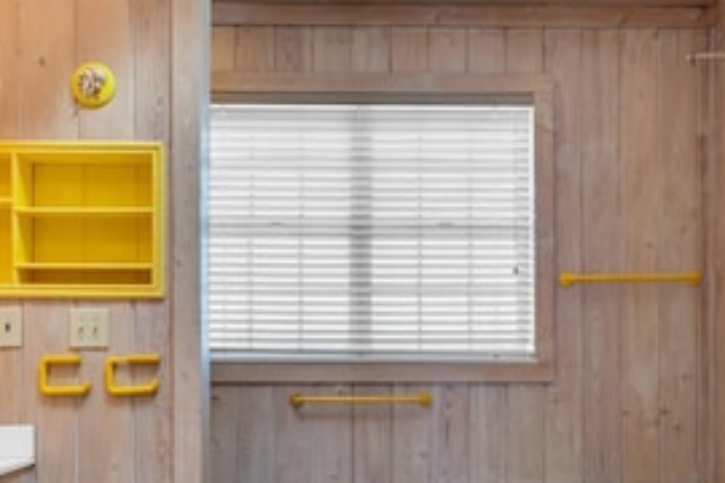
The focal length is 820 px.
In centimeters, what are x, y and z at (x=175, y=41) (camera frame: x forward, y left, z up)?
(261, 57, 59)

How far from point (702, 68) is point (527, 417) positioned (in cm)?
166

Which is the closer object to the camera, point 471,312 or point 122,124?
point 122,124

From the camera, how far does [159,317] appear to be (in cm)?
251

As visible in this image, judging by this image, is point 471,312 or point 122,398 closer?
point 122,398

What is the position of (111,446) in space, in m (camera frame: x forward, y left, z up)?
(2.44, 0.77, -0.63)

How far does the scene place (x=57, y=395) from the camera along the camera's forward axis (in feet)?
8.06

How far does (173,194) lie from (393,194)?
1.28m

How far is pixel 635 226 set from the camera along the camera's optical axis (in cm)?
357

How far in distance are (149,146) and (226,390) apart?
1295 millimetres

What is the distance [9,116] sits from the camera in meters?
2.58

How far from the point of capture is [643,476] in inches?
135

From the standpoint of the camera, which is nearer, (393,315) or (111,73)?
(111,73)

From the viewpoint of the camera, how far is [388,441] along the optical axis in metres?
3.44

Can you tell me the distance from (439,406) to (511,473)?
0.42 metres

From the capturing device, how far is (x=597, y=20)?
12.0 feet

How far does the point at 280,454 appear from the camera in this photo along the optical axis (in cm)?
342

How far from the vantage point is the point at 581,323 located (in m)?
3.52

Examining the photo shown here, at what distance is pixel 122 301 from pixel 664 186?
2.34 meters

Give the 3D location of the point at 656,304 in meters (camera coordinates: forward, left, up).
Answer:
(3.53, -1.26, -0.28)

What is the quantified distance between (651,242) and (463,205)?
2.68ft
